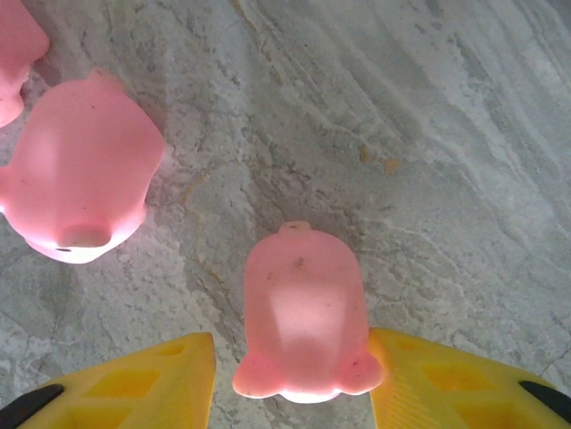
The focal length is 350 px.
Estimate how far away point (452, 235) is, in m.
0.095
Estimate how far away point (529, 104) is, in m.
0.089
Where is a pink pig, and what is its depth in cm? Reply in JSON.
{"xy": [24, 44], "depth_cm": 8.7}
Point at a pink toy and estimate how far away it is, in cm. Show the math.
Pixel: (308, 355)
Endpoints: (305, 402), (322, 232)
Span in pixels = √((322 − 305)² + (402 − 232)²) = 171 px
Actual span ≈ 3.9 cm
Distance from the camera = focal length × actual span / span in pixels = 350 × 3.9 / 171 = 8.0 cm
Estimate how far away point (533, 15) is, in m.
0.086
